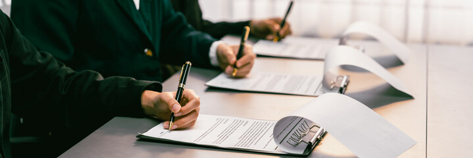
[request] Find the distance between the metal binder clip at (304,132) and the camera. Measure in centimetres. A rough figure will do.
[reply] Maybe 144 centimetres.
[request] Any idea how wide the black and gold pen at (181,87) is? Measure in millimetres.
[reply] Roughly 12 millimetres.
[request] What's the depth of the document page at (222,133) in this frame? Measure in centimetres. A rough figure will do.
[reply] I'd estimate 148 centimetres.
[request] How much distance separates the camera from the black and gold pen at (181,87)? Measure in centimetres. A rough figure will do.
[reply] Its depth is about 154 centimetres.
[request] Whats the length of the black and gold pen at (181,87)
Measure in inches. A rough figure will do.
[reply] Somewhere around 6 inches.
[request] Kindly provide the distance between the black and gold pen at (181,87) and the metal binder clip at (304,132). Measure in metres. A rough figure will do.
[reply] That's roughly 0.26 metres.
